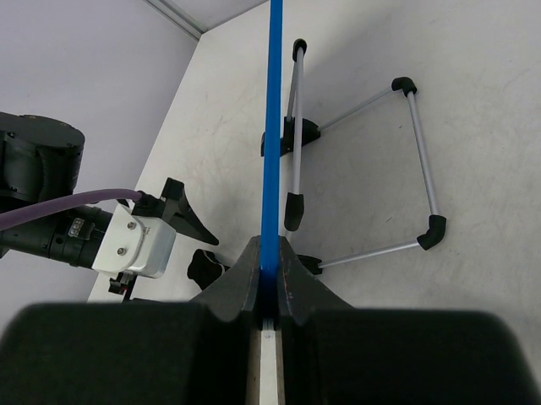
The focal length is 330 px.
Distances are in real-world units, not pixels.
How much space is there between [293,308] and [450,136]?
23.2cm

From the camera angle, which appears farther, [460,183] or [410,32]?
[410,32]

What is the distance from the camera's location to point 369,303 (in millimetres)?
253

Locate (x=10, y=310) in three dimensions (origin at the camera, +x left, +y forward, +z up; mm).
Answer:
(528, 662, -209)

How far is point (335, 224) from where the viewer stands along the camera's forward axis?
11.81 inches

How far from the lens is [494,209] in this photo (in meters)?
0.213

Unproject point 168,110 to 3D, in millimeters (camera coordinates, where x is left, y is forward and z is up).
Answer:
(232, 743, 218)

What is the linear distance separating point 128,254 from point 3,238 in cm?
12.9

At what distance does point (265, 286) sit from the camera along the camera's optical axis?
10.3 centimetres

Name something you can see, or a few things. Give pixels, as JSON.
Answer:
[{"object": "wire stand", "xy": [422, 152]}]

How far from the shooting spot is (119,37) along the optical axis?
70.0 centimetres

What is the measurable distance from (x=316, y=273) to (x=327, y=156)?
0.394ft

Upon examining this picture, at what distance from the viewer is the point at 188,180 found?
549 mm

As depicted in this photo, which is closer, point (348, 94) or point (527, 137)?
point (527, 137)

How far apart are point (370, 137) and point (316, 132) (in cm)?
6.7

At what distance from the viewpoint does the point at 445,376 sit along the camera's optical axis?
0.030 metres

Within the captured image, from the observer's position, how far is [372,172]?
29.0 centimetres

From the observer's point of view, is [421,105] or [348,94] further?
[348,94]
